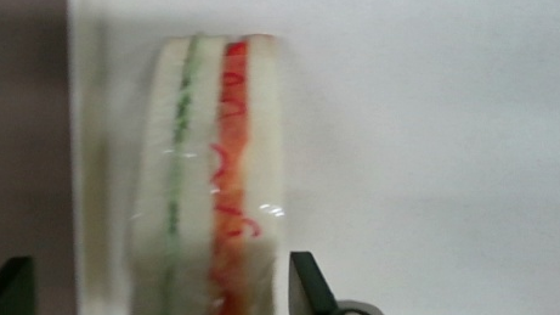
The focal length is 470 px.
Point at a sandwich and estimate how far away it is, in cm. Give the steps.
Pixel: (205, 203)
Endpoints: (134, 207), (284, 213)
Span in pixels = sqrt((284 - 134)^2 + (213 - 207)^2) = 150 px
Actual span: about 4.9 cm
Distance = focal length * actual span / span in pixels = 470 * 4.9 / 150 = 15.4 cm
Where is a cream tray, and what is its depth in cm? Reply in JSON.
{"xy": [423, 106], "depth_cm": 22.0}
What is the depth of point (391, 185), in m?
0.228
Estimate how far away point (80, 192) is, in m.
0.222
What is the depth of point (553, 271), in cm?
23.8
